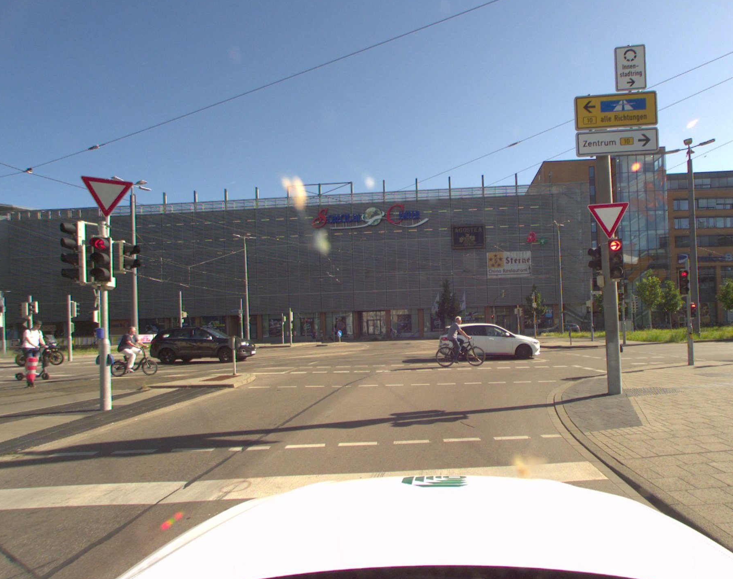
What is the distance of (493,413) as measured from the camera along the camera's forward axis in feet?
21.1

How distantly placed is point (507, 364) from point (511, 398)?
22.0 feet

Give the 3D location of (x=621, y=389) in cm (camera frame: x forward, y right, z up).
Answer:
(748, 539, -208)

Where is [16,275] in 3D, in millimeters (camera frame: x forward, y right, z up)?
(78917, -58922, 1880)

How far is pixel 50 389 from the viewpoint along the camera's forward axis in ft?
39.0

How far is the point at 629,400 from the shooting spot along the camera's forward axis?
21.4ft

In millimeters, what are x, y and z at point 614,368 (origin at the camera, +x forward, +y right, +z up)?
(11557, 8035, -2497)

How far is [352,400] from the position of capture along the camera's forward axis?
8.15m

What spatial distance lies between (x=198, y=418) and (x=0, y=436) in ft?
8.04

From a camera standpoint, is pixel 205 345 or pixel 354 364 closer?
pixel 354 364

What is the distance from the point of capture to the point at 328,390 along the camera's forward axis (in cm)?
961

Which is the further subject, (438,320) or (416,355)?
(438,320)

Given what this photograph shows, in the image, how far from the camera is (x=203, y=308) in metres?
70.7

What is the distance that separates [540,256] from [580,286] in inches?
328

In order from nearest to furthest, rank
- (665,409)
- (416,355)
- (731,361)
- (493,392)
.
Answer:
(665,409)
(493,392)
(731,361)
(416,355)

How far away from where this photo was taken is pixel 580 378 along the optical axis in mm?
10035

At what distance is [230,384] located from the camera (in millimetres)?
10567

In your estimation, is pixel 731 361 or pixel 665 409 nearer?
pixel 665 409

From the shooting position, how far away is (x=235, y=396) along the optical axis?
906 cm

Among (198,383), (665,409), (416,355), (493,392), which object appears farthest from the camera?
(416,355)

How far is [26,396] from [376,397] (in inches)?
333

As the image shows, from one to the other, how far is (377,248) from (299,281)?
13821mm

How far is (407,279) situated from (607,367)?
5162 centimetres
